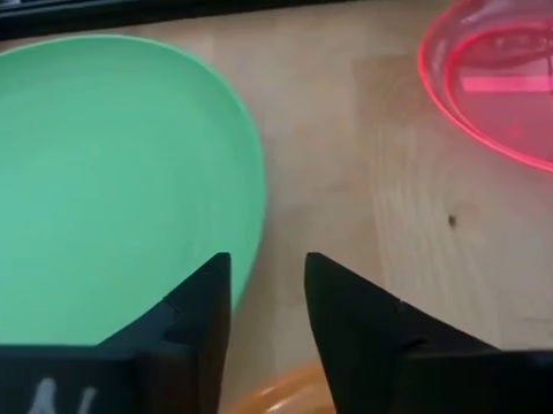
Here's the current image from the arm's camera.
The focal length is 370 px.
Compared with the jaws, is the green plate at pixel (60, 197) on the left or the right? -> left
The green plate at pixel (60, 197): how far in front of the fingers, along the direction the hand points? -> around 10.6 centimeters
